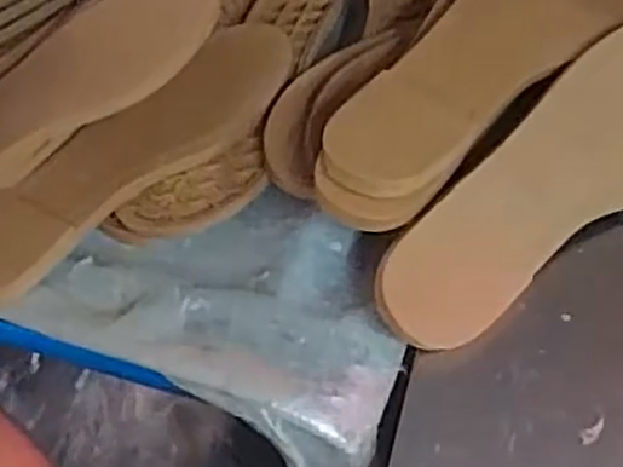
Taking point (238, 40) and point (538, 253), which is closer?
point (538, 253)

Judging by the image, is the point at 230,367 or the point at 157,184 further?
the point at 157,184

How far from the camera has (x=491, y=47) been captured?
43.5 centimetres

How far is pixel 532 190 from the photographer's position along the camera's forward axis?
1.371 ft

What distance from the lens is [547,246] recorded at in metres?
0.419

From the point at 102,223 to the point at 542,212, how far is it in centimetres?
23.0

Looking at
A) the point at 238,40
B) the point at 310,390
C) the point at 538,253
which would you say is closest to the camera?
the point at 310,390

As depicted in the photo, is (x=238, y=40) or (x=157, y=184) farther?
(x=238, y=40)

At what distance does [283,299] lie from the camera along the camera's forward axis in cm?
41.4

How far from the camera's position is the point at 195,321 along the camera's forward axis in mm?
408

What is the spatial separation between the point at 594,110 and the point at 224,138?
7.66 inches

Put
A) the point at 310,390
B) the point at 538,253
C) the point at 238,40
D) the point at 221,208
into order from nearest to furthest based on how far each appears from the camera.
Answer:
1. the point at 310,390
2. the point at 538,253
3. the point at 221,208
4. the point at 238,40

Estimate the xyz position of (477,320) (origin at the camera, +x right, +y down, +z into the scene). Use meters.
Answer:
(0.077, 0.040, 0.405)

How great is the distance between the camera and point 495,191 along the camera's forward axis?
41.5cm

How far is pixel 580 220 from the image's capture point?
42.2cm

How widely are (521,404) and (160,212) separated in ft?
0.686

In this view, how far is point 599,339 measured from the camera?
0.401 meters

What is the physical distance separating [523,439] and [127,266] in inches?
8.31

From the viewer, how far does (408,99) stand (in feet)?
1.364

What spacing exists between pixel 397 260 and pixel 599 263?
105 millimetres

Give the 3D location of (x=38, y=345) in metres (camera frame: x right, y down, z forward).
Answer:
(-0.136, 0.055, 0.416)

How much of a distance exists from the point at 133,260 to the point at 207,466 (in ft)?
0.920

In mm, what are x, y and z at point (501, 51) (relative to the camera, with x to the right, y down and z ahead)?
(95, -92, 432)
